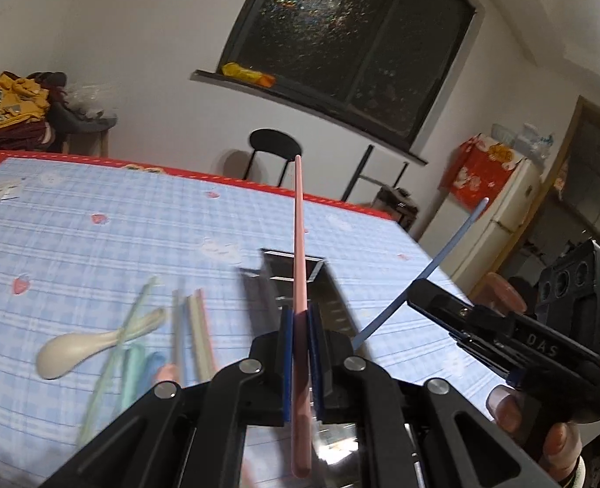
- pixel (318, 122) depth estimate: 132.1 cm
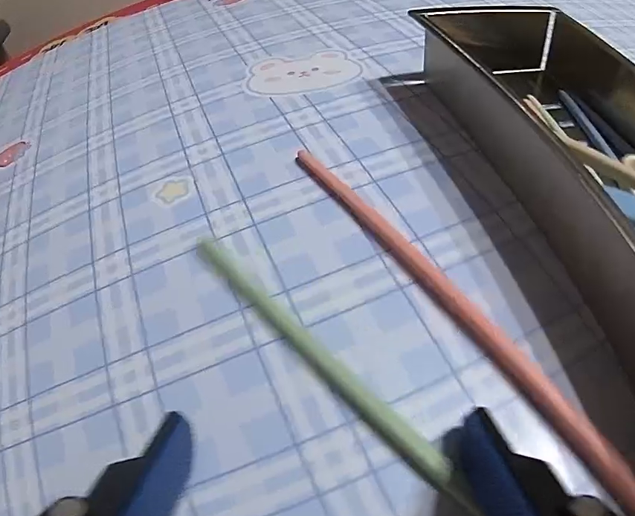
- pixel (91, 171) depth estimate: 21.4 cm
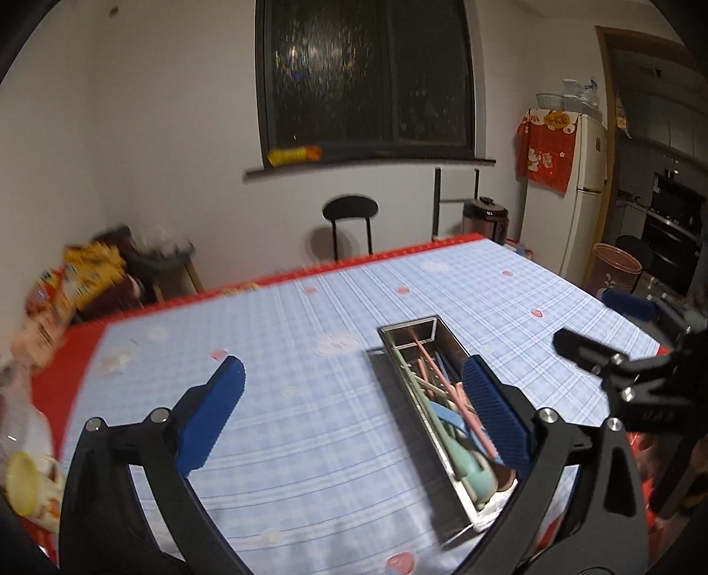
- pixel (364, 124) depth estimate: 131.4 cm
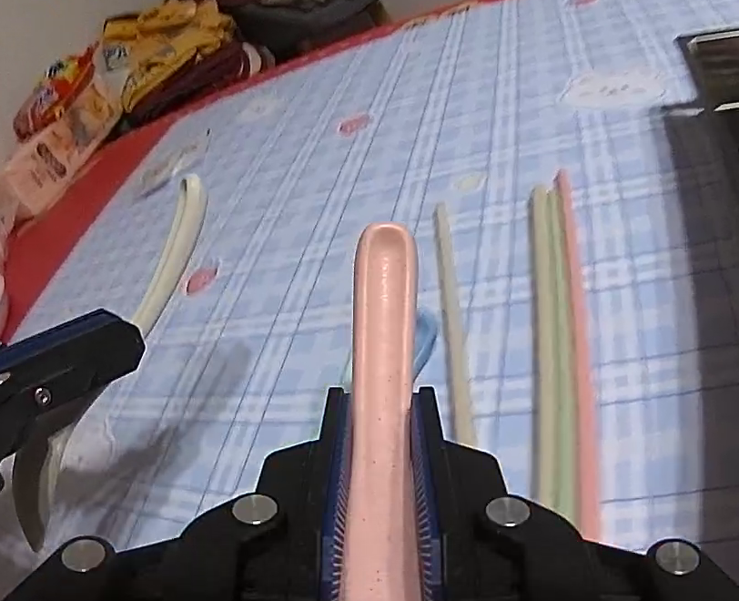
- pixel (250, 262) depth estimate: 33.2 cm
